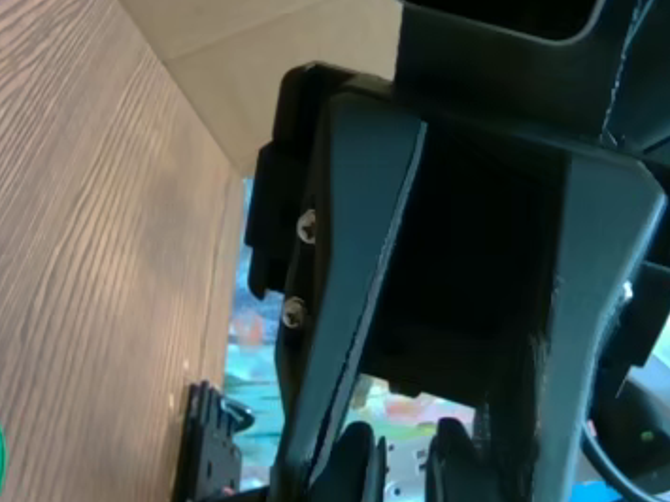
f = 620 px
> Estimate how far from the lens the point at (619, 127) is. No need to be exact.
about 7 in
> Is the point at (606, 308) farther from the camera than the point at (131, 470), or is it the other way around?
the point at (131, 470)
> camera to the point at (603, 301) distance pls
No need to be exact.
about 4 in
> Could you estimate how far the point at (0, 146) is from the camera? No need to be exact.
about 20 in
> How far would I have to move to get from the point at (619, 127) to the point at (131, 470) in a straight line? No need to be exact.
about 19 in
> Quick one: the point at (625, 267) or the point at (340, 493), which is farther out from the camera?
the point at (625, 267)
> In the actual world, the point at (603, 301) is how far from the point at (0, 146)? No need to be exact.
about 20 in
